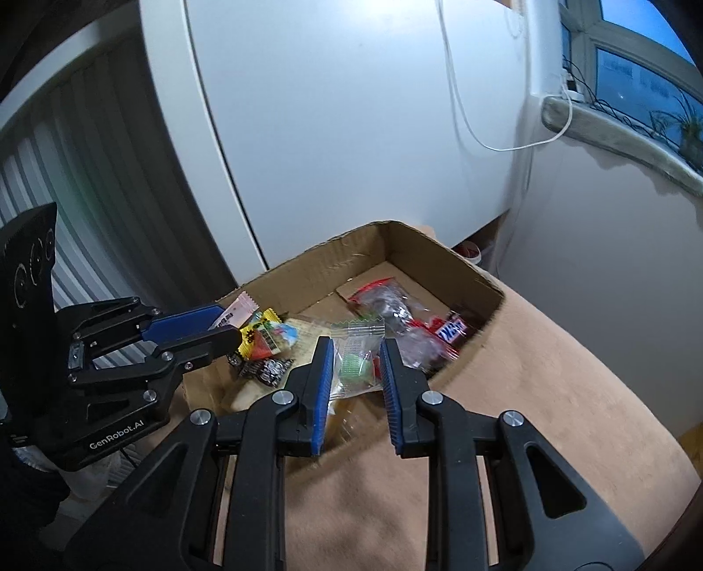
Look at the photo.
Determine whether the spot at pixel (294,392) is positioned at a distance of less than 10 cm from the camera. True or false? true
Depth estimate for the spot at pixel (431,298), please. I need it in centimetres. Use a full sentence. Looking through the camera, the spot at pixel (431,298) is about 28.1 cm away.
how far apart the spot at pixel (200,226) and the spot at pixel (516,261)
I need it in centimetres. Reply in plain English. Straight-line distance, the spot at pixel (200,226) to the spot at pixel (516,261): 78.6 cm.
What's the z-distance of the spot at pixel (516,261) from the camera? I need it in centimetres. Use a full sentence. The spot at pixel (516,261) is at a depth of 69.6 cm.
